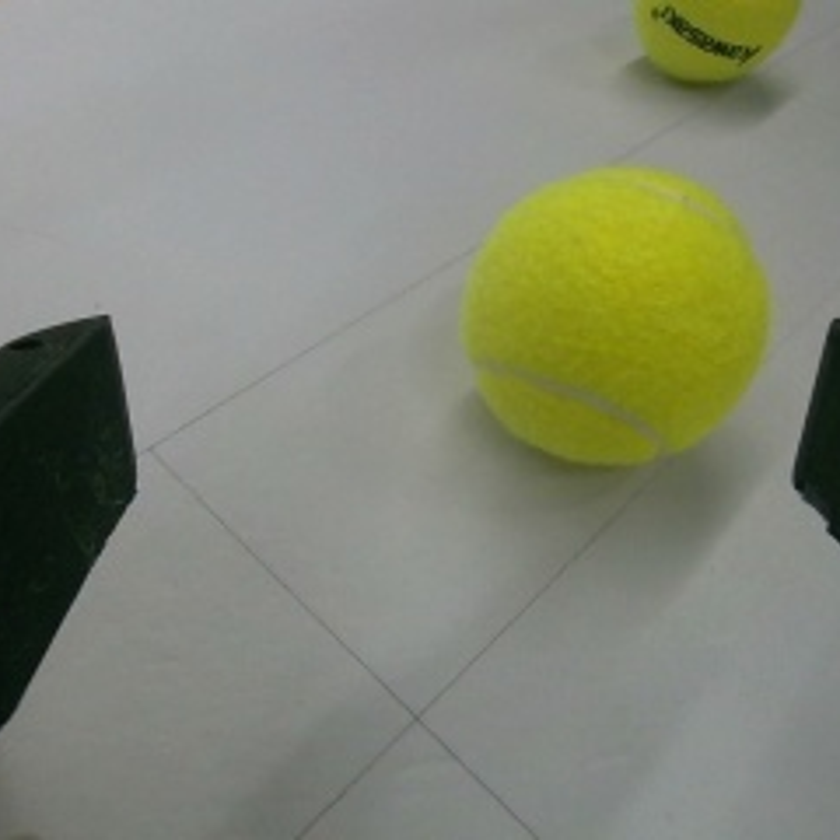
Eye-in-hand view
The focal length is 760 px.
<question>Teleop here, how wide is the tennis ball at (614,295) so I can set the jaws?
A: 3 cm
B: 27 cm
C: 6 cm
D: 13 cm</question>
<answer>C: 6 cm</answer>
